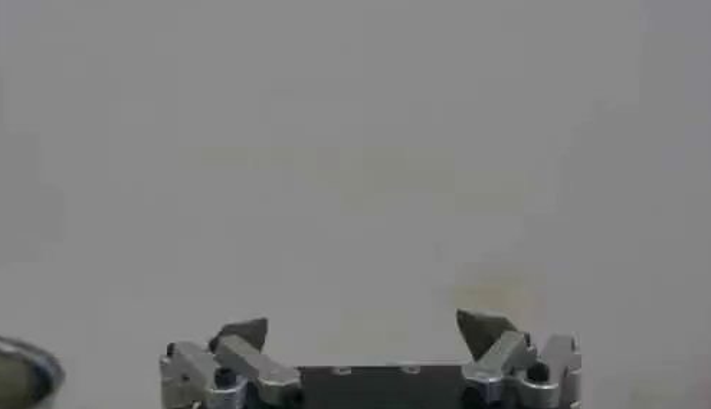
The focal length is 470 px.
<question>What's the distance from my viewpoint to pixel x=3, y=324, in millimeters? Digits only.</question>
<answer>661</answer>
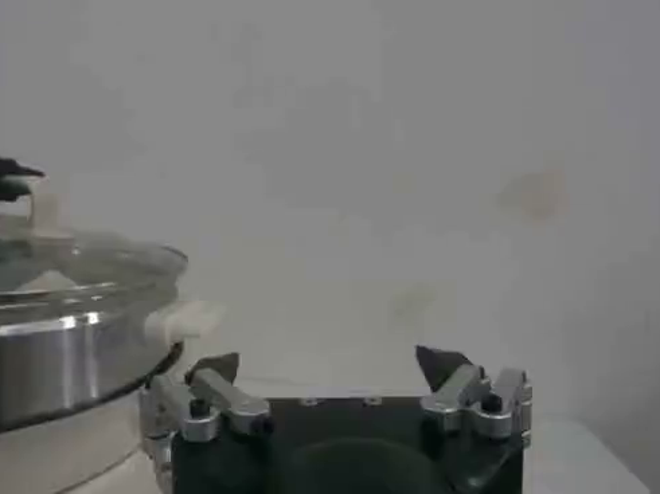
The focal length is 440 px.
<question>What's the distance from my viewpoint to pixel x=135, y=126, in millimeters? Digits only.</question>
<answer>674</answer>
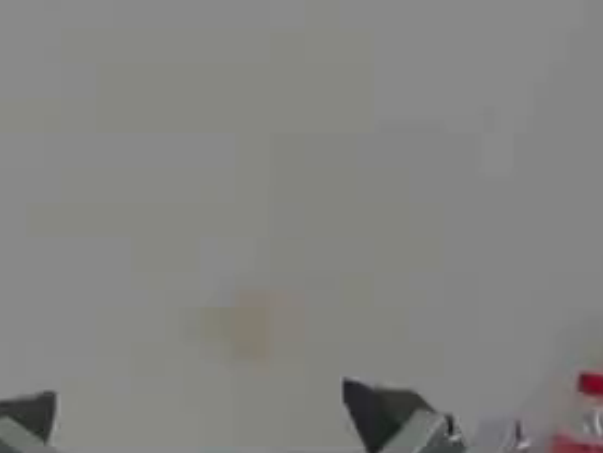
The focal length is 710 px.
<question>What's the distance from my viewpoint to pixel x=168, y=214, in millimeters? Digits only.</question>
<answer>671</answer>
